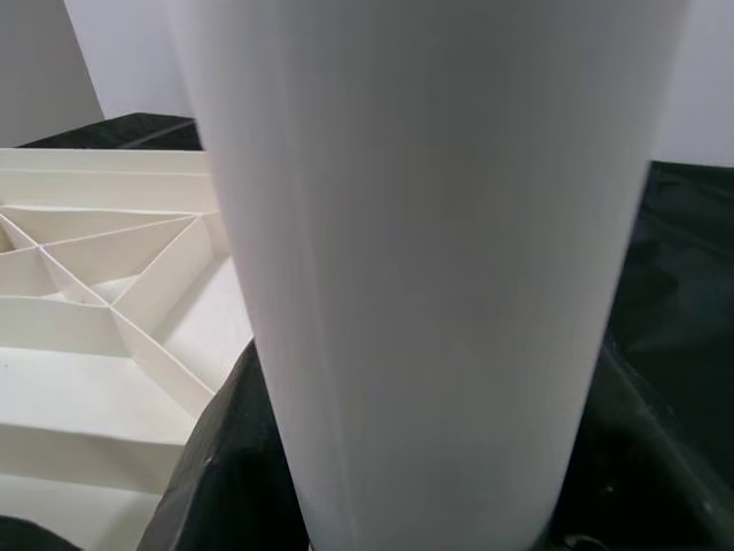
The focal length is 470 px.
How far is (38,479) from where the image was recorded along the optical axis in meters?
0.207

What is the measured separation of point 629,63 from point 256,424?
5.7cm

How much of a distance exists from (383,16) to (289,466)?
0.175 feet

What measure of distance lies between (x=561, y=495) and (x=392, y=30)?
60mm

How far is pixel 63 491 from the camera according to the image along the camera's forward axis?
0.667ft

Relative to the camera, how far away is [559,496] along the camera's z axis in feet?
0.202

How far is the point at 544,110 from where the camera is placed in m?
0.041

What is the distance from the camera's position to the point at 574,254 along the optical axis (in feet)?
0.163

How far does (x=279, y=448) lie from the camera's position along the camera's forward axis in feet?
0.198

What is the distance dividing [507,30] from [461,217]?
1.6 cm

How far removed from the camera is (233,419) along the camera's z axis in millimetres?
61

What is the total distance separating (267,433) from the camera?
60 millimetres

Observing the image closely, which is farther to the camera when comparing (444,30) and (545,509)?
(545,509)

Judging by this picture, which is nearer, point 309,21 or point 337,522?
point 309,21

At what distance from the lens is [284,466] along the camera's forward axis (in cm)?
6.1

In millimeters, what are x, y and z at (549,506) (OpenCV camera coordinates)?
(24, 31, 60)

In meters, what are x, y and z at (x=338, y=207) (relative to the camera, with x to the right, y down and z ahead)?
(-0.003, -0.006, 0.044)

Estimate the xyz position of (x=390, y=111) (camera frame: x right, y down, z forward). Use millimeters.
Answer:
(2, -13, 39)

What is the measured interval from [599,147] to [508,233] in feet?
0.039

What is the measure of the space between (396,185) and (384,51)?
0.011 meters
